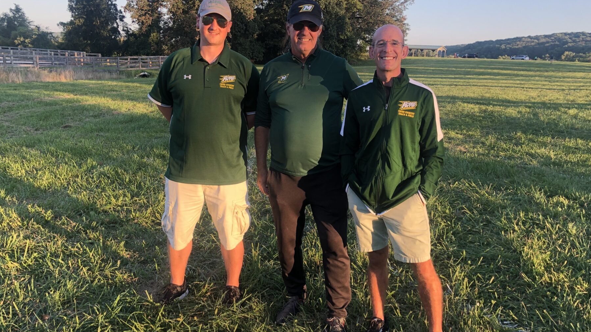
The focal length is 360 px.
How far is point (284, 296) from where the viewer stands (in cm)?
295

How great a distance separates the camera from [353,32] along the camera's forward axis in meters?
48.8

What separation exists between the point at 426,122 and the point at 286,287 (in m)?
1.74

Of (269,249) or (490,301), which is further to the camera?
(269,249)

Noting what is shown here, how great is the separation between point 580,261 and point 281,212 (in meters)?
2.70

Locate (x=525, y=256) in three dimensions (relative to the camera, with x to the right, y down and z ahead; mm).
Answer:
(2065, 812, 3182)

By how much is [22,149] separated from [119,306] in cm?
549

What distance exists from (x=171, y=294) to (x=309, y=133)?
66.9 inches

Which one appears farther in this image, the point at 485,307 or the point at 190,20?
the point at 190,20

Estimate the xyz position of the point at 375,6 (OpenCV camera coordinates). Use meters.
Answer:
(11.51, -22.92, 50.81)

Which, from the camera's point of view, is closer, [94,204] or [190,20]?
[94,204]

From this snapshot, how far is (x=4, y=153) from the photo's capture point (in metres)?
6.36

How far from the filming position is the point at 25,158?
19.8 ft

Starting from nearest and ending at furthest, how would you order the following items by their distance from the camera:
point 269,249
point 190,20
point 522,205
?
point 269,249, point 522,205, point 190,20

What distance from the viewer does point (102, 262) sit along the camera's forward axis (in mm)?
3325

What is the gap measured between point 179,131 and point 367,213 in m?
1.43

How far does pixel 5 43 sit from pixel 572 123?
80.6 m

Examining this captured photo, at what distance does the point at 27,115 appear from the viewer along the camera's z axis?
976cm

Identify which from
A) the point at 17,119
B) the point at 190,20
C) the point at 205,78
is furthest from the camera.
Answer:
the point at 190,20

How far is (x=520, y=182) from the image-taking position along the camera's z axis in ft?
16.3

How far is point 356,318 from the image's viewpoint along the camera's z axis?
8.75 feet

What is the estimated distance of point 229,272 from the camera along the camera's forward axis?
288 cm

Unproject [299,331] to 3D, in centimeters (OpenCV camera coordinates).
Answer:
(3, 115, 248)
